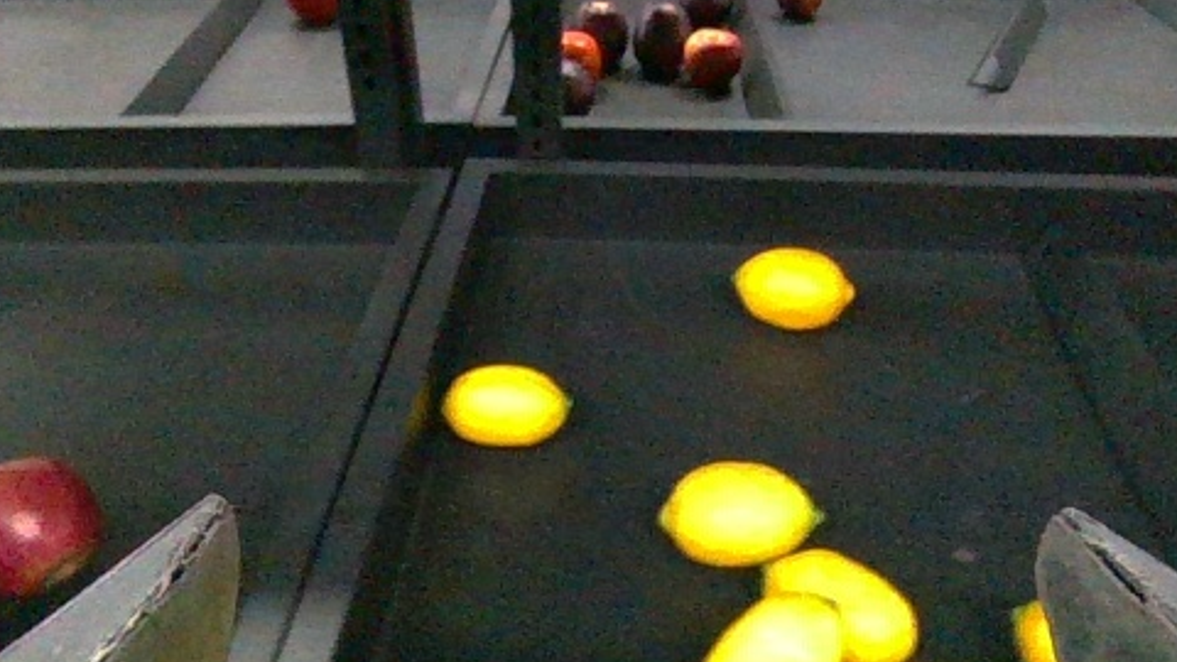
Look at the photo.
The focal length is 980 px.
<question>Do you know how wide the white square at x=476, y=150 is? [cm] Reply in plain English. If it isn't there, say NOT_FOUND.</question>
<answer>NOT_FOUND</answer>
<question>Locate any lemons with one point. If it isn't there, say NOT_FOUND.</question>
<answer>x=739, y=513</answer>
